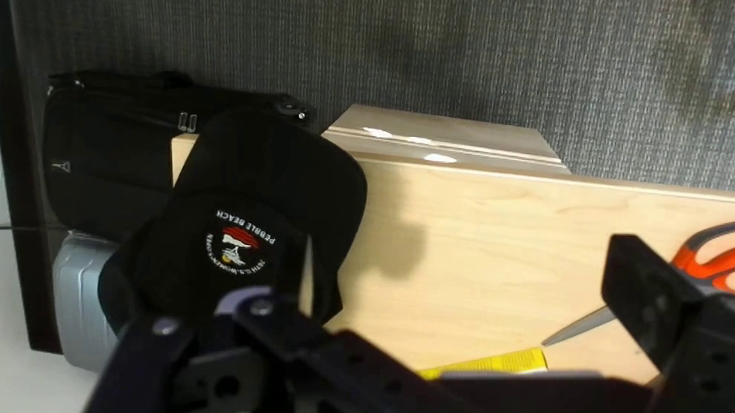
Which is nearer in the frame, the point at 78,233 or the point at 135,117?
the point at 135,117

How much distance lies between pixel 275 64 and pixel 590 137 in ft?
2.330

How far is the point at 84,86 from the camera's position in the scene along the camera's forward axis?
43.84 inches

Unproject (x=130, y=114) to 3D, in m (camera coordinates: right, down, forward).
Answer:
(-0.468, -0.182, 1.065)

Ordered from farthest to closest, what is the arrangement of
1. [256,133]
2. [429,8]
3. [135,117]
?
[429,8], [135,117], [256,133]

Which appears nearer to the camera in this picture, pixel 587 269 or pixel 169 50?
pixel 587 269

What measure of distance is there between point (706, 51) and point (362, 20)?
69.8 centimetres

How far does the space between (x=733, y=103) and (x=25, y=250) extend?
165.3 centimetres

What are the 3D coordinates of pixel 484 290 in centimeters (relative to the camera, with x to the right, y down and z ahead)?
(10.8, 7.8, 50.3)

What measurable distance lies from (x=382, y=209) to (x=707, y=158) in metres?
0.992

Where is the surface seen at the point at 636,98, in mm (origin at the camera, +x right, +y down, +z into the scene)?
(563, -228, 1147)

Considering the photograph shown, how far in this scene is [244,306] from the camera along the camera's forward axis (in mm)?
115

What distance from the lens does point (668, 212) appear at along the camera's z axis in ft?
1.504

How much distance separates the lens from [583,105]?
116.5 cm

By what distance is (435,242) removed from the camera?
49.3 cm

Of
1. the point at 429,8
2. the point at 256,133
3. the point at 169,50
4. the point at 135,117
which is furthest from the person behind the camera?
the point at 169,50

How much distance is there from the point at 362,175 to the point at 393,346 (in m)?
0.180

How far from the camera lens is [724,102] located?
1127mm

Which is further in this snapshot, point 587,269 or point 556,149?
point 556,149

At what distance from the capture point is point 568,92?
3.804 ft

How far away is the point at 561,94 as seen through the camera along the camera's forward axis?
45.81 inches

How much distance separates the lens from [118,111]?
106.9 cm

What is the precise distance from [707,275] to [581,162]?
2.591 feet
